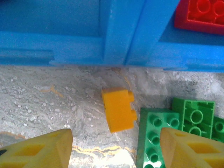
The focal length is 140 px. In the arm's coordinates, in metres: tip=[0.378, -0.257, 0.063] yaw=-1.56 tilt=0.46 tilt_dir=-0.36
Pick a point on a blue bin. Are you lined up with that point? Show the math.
Blue bin: at (115, 31)
Where the gripper would land: (112, 128)
Gap right in the picture ≈ -0.004 m
Gap up in the picture ≈ 0.060 m
Picture right, in the arm's axes = (cos(yaw), sin(yaw)) = (cos(-1.56), sin(-1.56)) = (0.011, -1.000)
Picture up, in the arm's axes = (-sin(yaw), cos(yaw)) = (1.000, 0.011)
Move = gap right × picture right + gap up × picture up = -0.004 × (0.011, -1.000) + 0.060 × (1.000, 0.011) = (0.060, 0.005) m
Goal = tip + move = (0.378, -0.257) + (0.060, 0.005) = (0.438, -0.252) m
Distance to move = √(0.060² + 0.005²) = 0.060 m
Lined up (within 0.02 m)? 0.060 ≥ 0.02, so no
